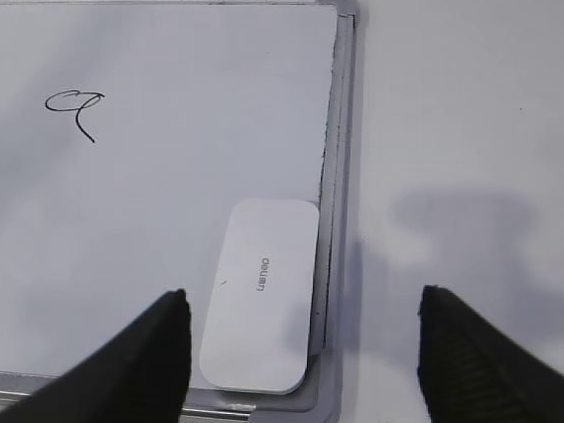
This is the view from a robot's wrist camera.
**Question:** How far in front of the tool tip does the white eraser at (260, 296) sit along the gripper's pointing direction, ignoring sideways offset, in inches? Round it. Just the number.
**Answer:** 6

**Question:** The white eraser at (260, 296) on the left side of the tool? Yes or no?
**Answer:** yes

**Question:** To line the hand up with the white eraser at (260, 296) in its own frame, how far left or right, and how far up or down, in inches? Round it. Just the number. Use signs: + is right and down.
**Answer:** [-1, 4]

